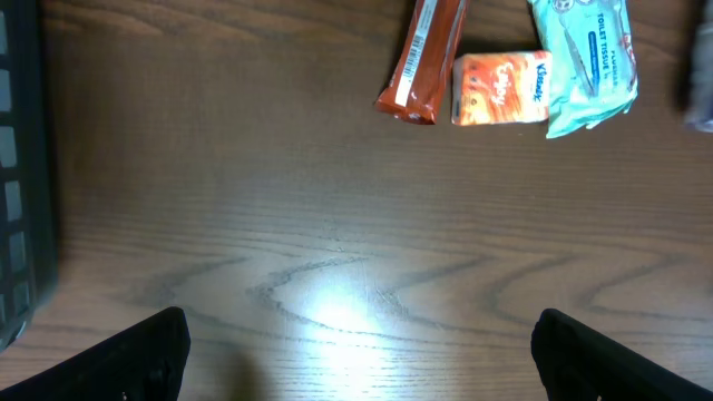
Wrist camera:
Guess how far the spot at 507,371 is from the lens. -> Approx. 35.4 cm
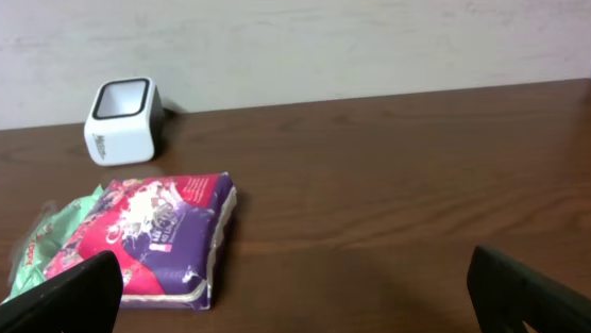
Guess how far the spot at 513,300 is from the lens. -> Approx. 7.8 cm
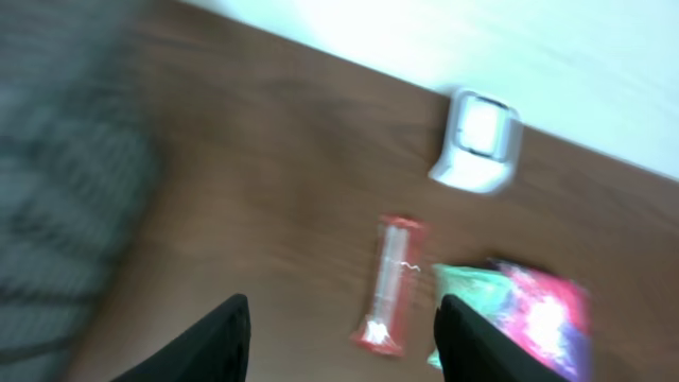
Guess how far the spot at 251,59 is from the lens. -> Approx. 50.9 cm
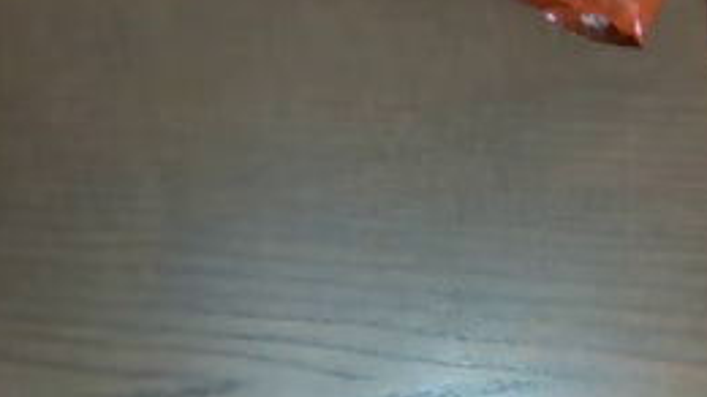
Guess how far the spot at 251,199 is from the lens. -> Approx. 31.9 cm
